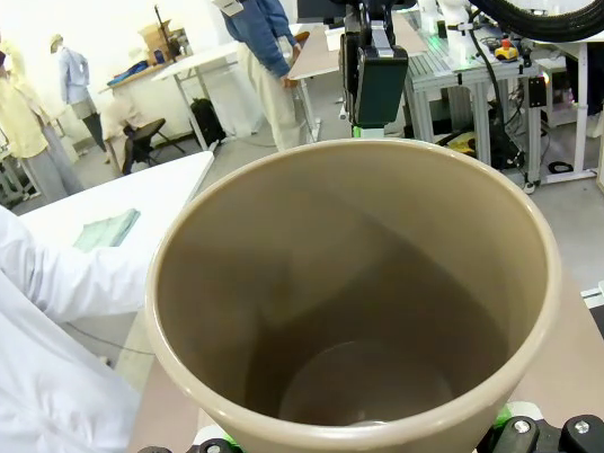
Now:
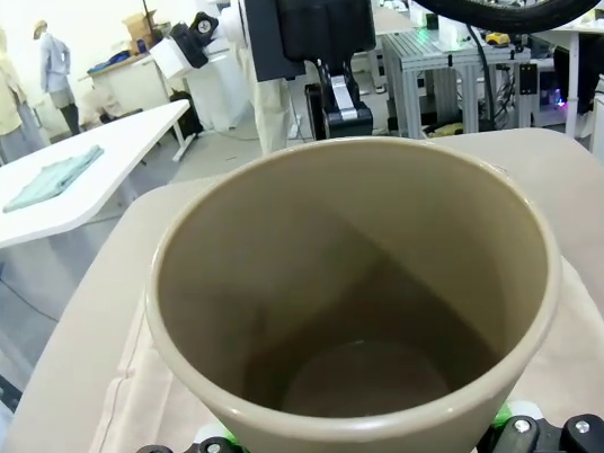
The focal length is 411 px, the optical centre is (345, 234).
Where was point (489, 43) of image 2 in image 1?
[498, 58]
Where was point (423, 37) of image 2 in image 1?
[434, 49]
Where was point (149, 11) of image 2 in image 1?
[163, 22]
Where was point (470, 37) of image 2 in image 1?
[478, 54]
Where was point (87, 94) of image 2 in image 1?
[109, 107]
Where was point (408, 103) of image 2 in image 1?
[420, 117]
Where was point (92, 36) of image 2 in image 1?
[109, 47]
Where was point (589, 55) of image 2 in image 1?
[599, 60]
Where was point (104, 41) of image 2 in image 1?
[121, 51]
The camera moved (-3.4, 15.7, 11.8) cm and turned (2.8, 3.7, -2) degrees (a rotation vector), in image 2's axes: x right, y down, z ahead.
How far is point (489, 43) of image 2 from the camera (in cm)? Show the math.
Same point in image 1: (498, 58)
Lens distortion: too large to triangulate
Depth by eye ≈ 160.9 cm
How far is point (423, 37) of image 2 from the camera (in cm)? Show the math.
Same point in image 1: (434, 49)
Lens distortion: too large to triangulate
Depth by eye ≈ 195.1 cm
